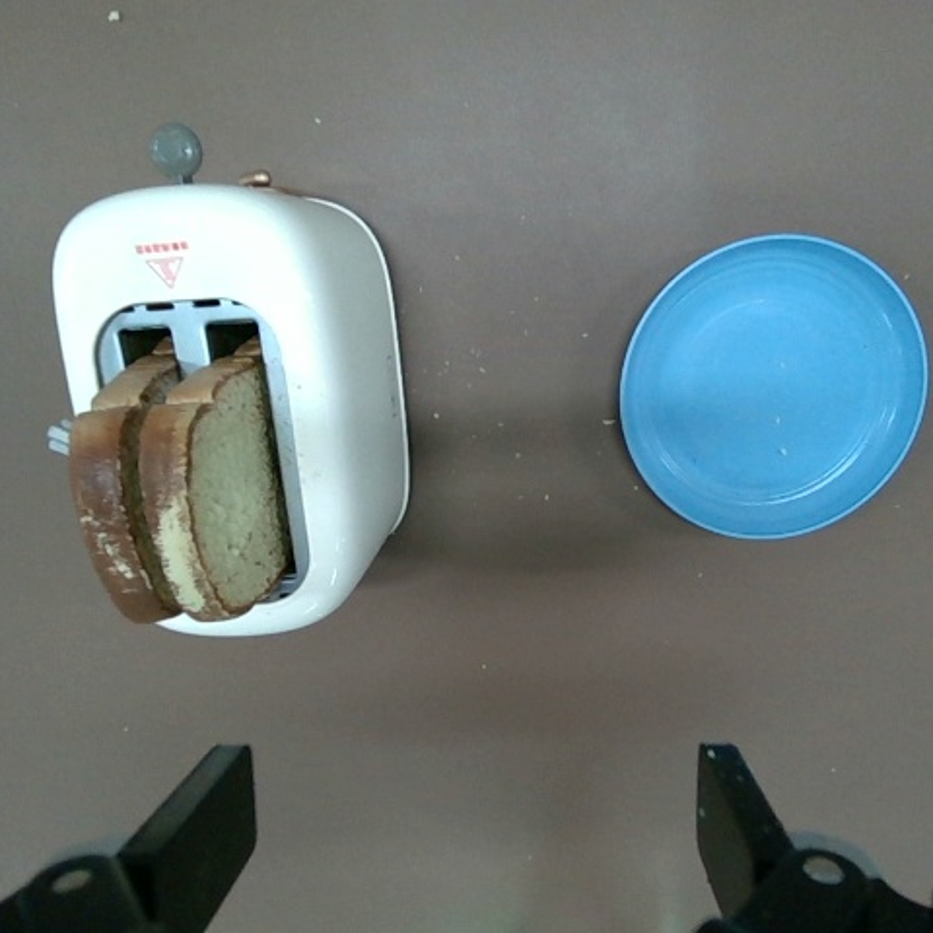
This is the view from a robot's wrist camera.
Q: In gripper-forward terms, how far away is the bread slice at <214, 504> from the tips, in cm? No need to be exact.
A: approximately 15 centimeters
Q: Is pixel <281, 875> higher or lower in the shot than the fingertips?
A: lower
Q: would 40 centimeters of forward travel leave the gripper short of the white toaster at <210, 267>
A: no
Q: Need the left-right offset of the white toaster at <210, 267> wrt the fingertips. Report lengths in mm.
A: left 131 millimeters
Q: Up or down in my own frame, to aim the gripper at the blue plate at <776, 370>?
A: up
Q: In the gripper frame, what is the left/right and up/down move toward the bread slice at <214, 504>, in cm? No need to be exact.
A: left 12 centimeters and up 4 centimeters
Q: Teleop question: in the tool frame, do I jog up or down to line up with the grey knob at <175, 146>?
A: up
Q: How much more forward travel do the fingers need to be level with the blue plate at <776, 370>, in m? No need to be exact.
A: approximately 0.35 meters
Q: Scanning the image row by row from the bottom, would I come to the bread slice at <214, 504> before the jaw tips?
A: no
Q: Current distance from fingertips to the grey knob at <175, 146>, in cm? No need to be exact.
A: approximately 31 centimeters
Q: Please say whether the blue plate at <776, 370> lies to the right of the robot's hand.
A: yes
